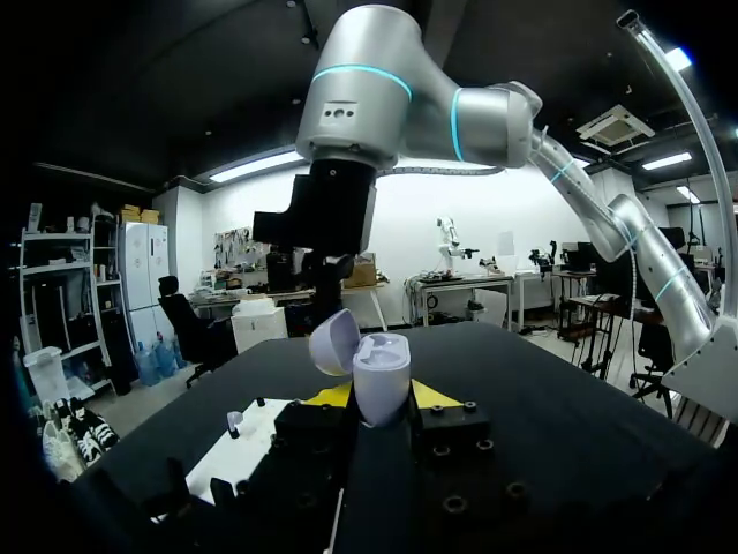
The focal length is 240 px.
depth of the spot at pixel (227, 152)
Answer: The spot at pixel (227, 152) appears at a camera distance of 251 centimeters.
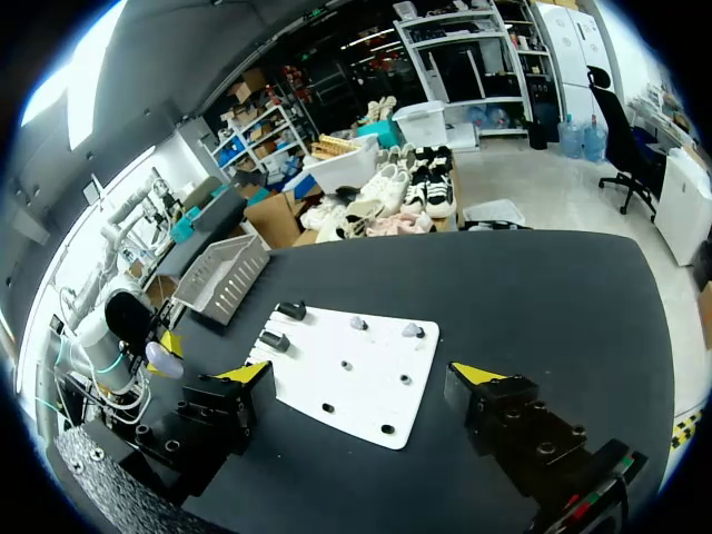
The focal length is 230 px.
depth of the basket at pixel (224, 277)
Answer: The basket at pixel (224, 277) appears at a camera distance of 46 centimeters.
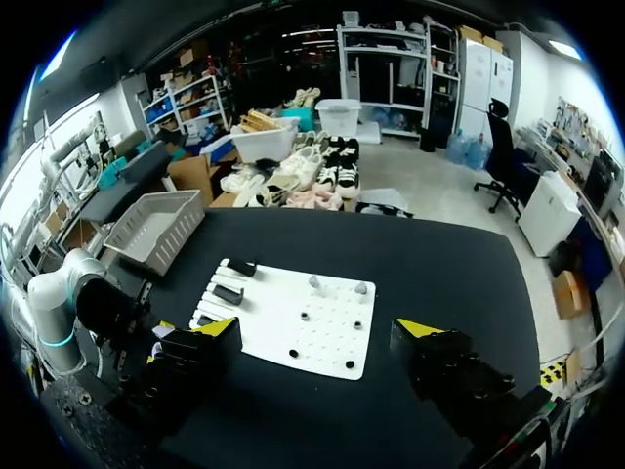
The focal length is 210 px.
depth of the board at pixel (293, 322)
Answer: The board at pixel (293, 322) appears at a camera distance of 30 centimeters.
